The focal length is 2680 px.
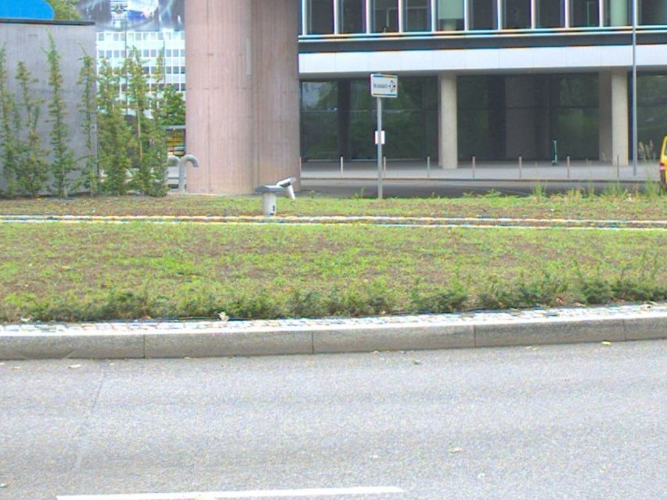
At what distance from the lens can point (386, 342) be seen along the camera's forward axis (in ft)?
62.6

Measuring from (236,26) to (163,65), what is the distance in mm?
43273

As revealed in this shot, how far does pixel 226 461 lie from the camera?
13.5 m

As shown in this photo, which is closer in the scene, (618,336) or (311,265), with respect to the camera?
(618,336)

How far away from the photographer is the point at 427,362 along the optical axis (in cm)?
1842

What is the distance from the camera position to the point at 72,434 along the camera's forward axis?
14.5 m

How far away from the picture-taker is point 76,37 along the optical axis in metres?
35.4

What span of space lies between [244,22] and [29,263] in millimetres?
57042

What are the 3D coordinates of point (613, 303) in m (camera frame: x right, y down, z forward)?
(2.24, 0.43, 21.45)

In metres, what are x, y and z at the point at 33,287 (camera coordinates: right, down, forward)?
(-2.43, 0.30, 21.79)

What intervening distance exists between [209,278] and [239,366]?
13.7ft

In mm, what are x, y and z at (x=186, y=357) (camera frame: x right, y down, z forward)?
(-1020, 748, 18687)

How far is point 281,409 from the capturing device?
15760 mm

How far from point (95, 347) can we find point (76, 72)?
1703 cm

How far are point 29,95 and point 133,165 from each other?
1826 millimetres

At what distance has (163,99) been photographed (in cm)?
3624

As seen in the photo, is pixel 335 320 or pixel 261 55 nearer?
pixel 335 320

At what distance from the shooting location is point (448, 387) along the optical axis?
1681 cm

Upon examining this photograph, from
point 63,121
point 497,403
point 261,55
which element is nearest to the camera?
point 497,403

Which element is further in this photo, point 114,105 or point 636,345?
point 114,105

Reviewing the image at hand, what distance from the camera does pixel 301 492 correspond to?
1211 cm

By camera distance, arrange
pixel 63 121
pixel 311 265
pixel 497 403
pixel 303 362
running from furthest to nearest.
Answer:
1. pixel 63 121
2. pixel 311 265
3. pixel 303 362
4. pixel 497 403

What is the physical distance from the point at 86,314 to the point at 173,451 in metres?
6.38
